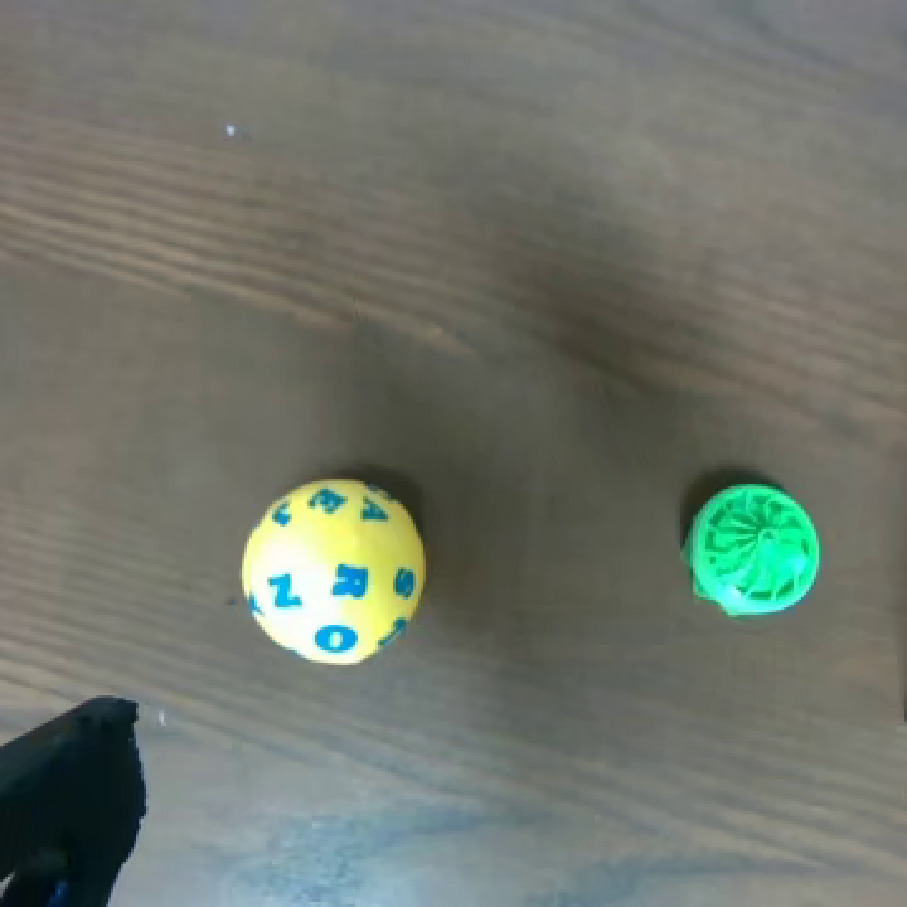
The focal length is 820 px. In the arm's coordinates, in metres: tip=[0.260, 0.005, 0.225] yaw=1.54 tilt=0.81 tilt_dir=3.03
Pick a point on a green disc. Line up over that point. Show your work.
Green disc: pixel (752, 553)
Where the gripper would land: (461, 751)
Offset right in the image ≈ 0.111 m
Offset up in the image ≈ 0.074 m
Image right, in the arm's axes = (cos(yaw), sin(yaw)) = (cos(1.54), sin(1.54)) = (0.031, 1.000)
Image up, in the arm's axes = (-sin(yaw), cos(yaw)) = (-1.000, 0.031)
Move = offset right × image right + offset up × image up = 0.111 × (0.031, 1.000) + 0.074 × (-1.000, 0.031) = (-0.071, 0.113) m
New position = tip + move = (0.260, 0.005) + (-0.071, 0.113) = (0.189, 0.118) m
Distance to move = √((-0.071)² + 0.113²) = 0.133 m
Lined up before moving (within 0.02 m)? 0.133 ≥ 0.02, so no
